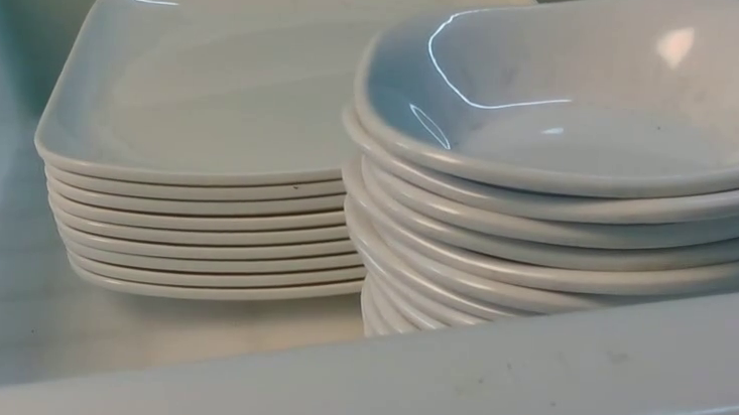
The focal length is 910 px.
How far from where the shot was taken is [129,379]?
0.146m

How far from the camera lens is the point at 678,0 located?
0.292 meters

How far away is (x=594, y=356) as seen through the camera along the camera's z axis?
14.8 centimetres

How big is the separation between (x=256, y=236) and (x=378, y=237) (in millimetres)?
124

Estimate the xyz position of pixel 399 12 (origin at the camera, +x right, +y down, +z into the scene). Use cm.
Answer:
(1.6, -10.6, 51.0)

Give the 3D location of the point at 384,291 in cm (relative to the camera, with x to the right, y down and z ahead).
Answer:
(0.4, 2.3, 24.8)

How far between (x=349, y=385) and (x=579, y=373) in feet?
0.119

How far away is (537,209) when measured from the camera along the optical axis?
0.207 meters

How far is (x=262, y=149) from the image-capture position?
40.2 centimetres

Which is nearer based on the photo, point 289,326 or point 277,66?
point 289,326

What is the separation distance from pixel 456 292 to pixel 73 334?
22.3 centimetres

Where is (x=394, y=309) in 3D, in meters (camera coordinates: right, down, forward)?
(0.007, 0.028, 0.248)

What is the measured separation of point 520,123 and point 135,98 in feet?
0.757

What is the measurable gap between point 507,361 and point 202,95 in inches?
12.94

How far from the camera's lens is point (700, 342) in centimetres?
15.1

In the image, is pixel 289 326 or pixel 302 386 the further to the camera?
pixel 289 326

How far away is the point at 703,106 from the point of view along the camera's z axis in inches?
11.04

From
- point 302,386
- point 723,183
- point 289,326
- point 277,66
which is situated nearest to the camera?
point 302,386

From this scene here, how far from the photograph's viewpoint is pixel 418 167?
0.726 feet

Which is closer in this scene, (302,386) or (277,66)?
(302,386)

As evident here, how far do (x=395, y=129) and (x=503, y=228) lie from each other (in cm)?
3.8

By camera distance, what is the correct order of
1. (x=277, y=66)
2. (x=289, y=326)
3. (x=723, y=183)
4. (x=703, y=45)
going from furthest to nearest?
(x=277, y=66), (x=289, y=326), (x=703, y=45), (x=723, y=183)

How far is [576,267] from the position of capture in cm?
21.3
